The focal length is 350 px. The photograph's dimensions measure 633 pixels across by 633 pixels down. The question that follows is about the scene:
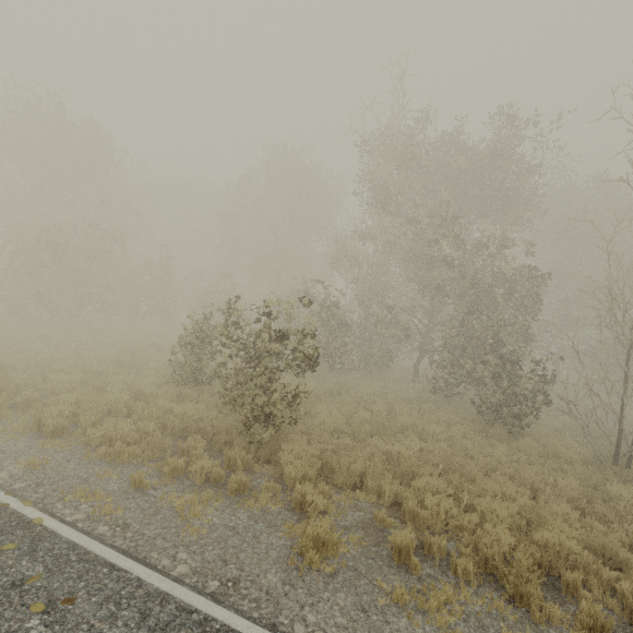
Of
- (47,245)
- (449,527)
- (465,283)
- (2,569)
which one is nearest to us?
(2,569)

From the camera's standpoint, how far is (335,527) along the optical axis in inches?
240

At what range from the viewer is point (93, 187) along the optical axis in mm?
26689

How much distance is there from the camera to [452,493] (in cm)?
764

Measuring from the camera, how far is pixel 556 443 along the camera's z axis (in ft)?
37.8

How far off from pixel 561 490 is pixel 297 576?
7067 millimetres

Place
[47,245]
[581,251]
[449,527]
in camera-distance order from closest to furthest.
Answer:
1. [449,527]
2. [47,245]
3. [581,251]

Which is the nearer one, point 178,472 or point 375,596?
point 375,596

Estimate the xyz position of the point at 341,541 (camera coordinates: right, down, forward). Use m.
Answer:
(0.40, 3.59, 5.67)

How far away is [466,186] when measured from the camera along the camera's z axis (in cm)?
1615

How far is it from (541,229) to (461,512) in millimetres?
24050

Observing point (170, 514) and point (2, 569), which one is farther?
point (170, 514)

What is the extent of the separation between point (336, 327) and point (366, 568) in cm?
1138

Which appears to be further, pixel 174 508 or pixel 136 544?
pixel 174 508

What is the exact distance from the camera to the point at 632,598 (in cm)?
526

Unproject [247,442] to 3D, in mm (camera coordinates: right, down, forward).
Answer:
(-1644, 3005, 8492)

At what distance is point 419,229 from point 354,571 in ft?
52.7

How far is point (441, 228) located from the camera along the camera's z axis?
13.7 metres

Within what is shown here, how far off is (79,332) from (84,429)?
12472 mm

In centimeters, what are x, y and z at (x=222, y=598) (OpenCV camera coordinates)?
(-115, 346, 442)

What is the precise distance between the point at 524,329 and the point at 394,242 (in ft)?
22.6

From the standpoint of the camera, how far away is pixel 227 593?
4.53m
